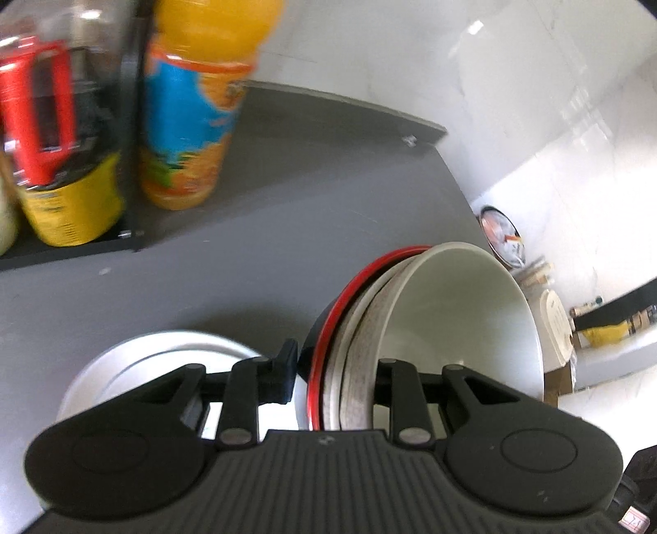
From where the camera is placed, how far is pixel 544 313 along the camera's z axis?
0.609 metres

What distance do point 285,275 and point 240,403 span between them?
0.248 m

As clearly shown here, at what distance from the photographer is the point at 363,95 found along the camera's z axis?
1.452ft

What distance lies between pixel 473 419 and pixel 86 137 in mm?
245

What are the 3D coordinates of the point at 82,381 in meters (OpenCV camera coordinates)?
(-0.180, 0.079, 0.163)

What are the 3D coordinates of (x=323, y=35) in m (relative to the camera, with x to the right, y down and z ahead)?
(-0.003, -0.312, 0.309)

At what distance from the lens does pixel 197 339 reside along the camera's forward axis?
0.219 m

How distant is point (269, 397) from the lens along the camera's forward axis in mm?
100

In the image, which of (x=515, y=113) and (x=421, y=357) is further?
(x=515, y=113)

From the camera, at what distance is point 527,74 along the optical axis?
1.458ft

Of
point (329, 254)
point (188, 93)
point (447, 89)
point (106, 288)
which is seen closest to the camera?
point (188, 93)

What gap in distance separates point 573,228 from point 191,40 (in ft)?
3.704

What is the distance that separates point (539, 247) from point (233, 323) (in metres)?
1.070

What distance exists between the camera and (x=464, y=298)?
185 millimetres

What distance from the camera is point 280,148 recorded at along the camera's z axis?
1.267ft

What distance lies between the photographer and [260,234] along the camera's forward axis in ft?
1.058

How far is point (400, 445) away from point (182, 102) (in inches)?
8.70

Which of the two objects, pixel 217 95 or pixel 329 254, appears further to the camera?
pixel 329 254

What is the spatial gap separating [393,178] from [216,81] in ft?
1.203

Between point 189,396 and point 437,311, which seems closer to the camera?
point 189,396

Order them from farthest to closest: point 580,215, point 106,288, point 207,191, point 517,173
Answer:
point 517,173
point 580,215
point 207,191
point 106,288

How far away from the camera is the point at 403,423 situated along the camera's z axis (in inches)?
2.60

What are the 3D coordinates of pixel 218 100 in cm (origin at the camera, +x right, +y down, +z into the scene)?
(-7.6, -12.3, 18.0)
